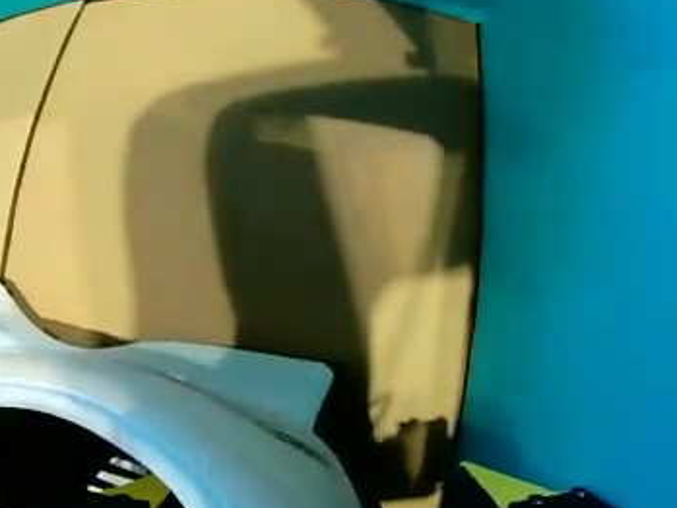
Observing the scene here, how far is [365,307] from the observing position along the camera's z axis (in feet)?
0.505

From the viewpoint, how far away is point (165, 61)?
165 millimetres

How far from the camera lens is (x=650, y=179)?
70mm

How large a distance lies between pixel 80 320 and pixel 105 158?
71 millimetres

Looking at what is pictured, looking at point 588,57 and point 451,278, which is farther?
point 451,278

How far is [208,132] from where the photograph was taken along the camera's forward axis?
16.1 centimetres

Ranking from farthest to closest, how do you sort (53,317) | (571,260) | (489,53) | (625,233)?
(489,53), (53,317), (571,260), (625,233)

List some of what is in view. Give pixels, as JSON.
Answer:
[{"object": "white heel collar", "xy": [241, 479]}]

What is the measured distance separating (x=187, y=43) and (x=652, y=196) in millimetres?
190

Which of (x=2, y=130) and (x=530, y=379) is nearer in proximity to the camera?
(x=530, y=379)

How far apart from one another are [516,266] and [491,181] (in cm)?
4.4

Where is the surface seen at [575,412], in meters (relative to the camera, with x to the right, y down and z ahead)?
(0.060, 0.037, 0.084)

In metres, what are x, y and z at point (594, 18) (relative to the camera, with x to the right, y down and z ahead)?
(0.073, -0.072, 0.088)

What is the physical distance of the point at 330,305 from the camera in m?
0.153

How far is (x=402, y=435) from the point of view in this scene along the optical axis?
14.7cm

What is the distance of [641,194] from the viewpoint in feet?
0.240

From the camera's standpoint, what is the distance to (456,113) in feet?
0.564

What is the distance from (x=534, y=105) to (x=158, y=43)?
166 millimetres
